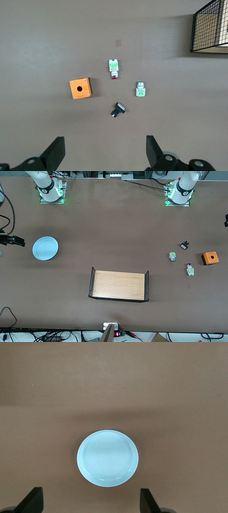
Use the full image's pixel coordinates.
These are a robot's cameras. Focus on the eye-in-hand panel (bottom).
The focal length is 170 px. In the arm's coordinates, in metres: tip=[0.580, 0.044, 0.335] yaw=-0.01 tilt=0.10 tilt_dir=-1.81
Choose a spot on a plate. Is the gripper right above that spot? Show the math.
Plate: at (108, 458)
Going straight down, the gripper lands at: (102, 428)
Error right in the image ~ 0.018 m
Error up in the image ~ -0.094 m
Image right, in the arm's axes = (cos(yaw), sin(yaw)) = (cos(-0.01), sin(-0.01)) = (1.000, -0.010)
Image up, in the arm's axes = (-sin(yaw), cos(yaw)) = (0.010, 1.000)
Move = error right * image right + error up * image up = 0.018 * (1.000, -0.010) + (-0.094) * (0.010, 1.000) = (0.017, -0.094) m
Target = tip + move = (0.580, 0.044) + (0.017, -0.094) = (0.597, -0.050) m
Length of the move = sqrt(0.017**2 + (-0.094)**2) = 0.096 m
Lined up (within 0.02 m)? 0.096 >= 0.02, so no
